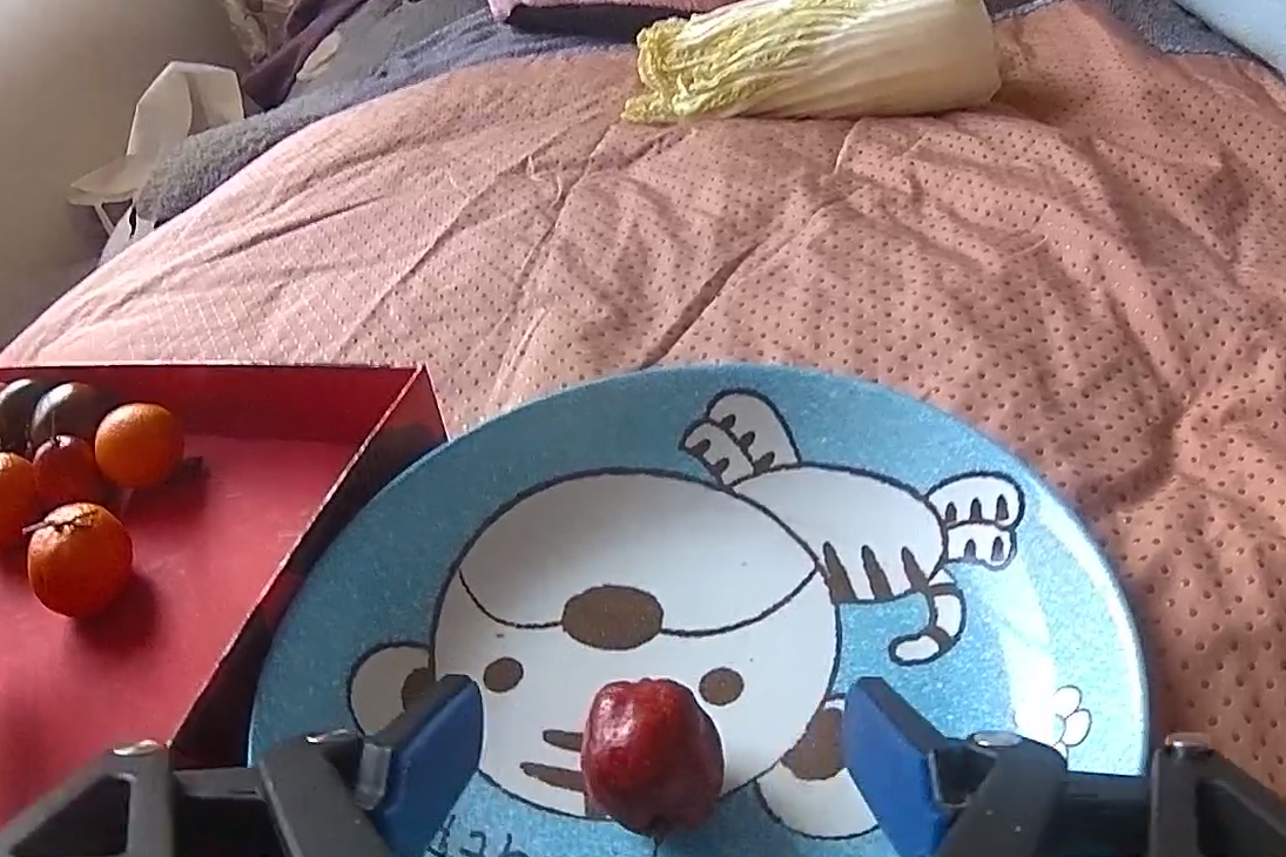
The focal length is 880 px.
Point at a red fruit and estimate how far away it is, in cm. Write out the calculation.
Pixel: (650, 747)
Opposite edges: (580, 762), (722, 752)
Size in the image = sqrt((722 - 580)^2 + (762 - 752)^2) = 142 px
Physical size ≈ 2.9 cm
Depth = focal length * physical size / size in the image = 880 * 2.9 / 142 = 18.0 cm
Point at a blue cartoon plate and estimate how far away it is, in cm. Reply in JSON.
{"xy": [767, 540], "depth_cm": 24.3}
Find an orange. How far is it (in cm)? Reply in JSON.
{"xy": [140, 439], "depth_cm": 28.1}
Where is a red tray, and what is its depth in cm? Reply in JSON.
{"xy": [173, 662], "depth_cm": 23.0}
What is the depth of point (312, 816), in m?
0.07
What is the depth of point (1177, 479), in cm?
22.6
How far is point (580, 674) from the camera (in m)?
0.22
